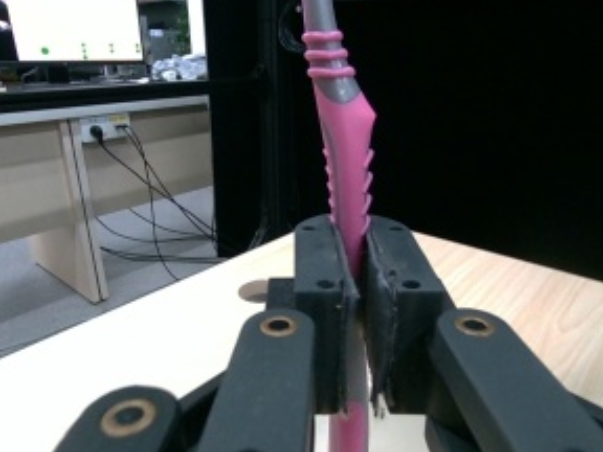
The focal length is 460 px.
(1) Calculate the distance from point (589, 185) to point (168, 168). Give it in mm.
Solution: 1308 mm
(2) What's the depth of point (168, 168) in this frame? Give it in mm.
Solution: 1656 mm
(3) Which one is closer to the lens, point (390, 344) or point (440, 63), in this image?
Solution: point (390, 344)
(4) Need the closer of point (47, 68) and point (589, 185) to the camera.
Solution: point (589, 185)
